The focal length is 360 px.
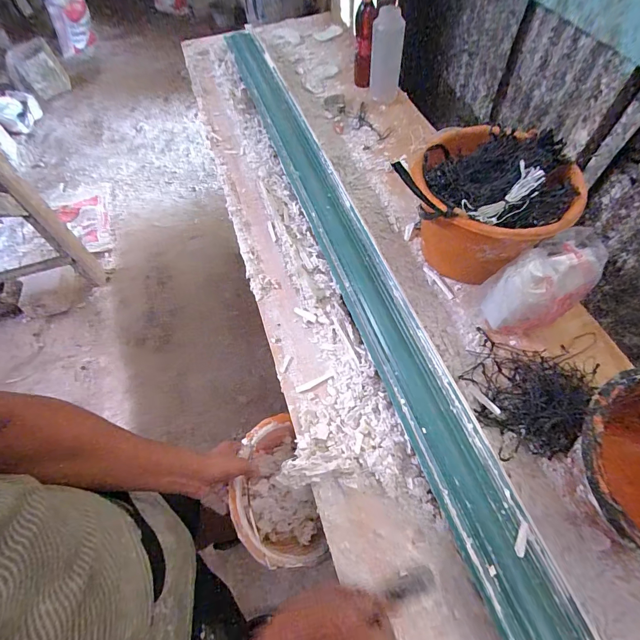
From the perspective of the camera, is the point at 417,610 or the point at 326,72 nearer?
the point at 417,610

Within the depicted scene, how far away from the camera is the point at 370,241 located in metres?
0.74

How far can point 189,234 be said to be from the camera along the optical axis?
6.287 feet

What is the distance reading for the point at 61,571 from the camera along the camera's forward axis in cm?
27.3

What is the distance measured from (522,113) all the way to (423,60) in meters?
0.63

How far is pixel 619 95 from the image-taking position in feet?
3.00

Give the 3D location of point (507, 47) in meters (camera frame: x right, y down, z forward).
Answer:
(0.672, -0.979, 1.281)

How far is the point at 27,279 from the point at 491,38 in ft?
7.27

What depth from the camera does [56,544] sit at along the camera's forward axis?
28.2 cm

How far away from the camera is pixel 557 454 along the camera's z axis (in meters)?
0.56

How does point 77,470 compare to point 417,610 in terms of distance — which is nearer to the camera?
point 77,470

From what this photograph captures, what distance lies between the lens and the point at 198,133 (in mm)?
2377

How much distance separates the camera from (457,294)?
0.74 metres

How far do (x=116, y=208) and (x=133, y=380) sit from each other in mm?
1090

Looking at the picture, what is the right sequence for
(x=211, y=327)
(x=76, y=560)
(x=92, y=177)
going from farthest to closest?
1. (x=92, y=177)
2. (x=211, y=327)
3. (x=76, y=560)

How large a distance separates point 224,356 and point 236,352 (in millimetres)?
56

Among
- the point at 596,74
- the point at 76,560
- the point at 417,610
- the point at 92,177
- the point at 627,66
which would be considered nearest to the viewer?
the point at 76,560

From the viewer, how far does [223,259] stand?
1850 millimetres

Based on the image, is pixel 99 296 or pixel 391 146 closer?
pixel 391 146

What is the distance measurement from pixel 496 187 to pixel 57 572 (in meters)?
0.76

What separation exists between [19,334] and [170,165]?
1.32m

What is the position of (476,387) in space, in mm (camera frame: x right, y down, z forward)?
(274, 117, 622)

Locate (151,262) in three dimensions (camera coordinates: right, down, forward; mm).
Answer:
(-887, -303, 1875)
